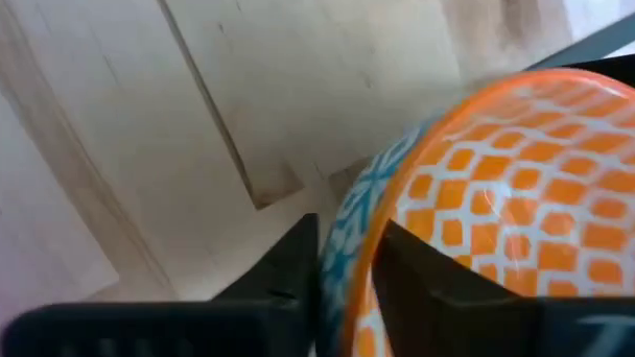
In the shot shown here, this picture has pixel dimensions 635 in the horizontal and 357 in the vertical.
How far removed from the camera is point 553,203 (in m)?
0.131

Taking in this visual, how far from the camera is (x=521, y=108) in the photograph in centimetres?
10.5

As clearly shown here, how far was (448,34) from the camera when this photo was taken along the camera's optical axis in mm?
123

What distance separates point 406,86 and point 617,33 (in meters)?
0.105

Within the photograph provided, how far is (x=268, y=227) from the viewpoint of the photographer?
0.116 meters

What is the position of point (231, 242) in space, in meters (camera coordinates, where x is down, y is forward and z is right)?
(0.021, 0.113, -0.028)

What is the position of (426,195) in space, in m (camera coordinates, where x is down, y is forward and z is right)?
(0.006, 0.120, 0.038)

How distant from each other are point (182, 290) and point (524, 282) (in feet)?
0.420

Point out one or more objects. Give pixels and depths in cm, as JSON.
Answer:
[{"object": "orange patterned bowl", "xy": [507, 186], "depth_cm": 12.9}]

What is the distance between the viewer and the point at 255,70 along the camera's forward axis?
10.6 centimetres

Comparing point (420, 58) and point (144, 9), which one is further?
point (420, 58)

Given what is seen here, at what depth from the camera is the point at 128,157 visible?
0.099 m

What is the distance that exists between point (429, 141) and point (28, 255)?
11.4 centimetres

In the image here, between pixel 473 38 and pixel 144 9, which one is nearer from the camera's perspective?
pixel 144 9

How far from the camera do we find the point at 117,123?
0.318 feet

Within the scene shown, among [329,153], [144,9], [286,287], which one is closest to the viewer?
[286,287]

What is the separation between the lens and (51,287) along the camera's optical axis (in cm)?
9.9

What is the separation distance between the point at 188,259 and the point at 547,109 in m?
0.124
